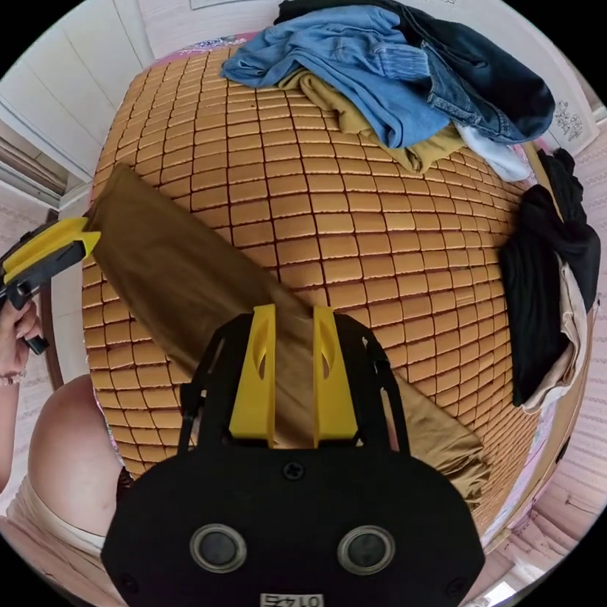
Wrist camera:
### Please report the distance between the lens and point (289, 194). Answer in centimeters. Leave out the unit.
16.3

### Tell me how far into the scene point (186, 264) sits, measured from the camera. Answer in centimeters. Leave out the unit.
14.2

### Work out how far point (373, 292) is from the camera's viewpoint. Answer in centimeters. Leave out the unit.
16.5

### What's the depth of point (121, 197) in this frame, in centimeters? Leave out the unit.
13.5

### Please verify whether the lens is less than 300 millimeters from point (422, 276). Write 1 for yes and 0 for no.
1

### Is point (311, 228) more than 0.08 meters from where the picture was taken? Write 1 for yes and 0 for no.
1

